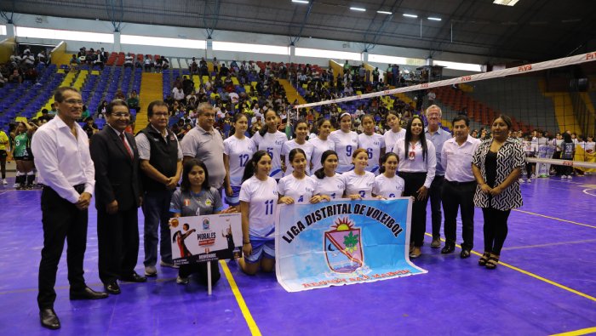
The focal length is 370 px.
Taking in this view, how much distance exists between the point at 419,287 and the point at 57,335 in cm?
346

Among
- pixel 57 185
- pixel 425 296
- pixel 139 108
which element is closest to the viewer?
pixel 57 185

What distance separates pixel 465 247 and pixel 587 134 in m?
26.7

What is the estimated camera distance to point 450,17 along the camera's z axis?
1055 inches

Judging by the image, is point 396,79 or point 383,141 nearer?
point 383,141

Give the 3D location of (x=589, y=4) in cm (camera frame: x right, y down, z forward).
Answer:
(2043, -1145, 2573)

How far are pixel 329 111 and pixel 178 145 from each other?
15.4 meters

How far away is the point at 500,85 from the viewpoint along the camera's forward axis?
2983cm

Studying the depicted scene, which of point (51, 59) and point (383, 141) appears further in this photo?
point (51, 59)

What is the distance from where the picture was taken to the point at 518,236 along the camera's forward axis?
20.4 ft

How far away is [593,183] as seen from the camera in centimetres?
1305

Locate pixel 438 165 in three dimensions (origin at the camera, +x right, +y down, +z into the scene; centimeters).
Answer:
(210, -4, 552)

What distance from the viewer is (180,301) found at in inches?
144

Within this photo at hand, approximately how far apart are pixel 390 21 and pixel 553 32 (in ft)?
43.6

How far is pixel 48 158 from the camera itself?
3.12 m

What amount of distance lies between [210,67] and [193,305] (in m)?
23.8

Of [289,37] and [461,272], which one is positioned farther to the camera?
[289,37]

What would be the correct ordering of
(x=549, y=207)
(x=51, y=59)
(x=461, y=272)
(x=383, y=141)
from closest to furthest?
(x=461, y=272) < (x=383, y=141) < (x=549, y=207) < (x=51, y=59)

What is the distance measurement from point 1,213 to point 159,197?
215 inches

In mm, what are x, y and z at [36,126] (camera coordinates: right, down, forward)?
(-7329, -1168, 10281)

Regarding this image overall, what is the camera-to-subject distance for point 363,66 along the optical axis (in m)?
29.2

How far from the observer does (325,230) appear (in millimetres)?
4422

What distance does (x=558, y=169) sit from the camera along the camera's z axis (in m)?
15.9
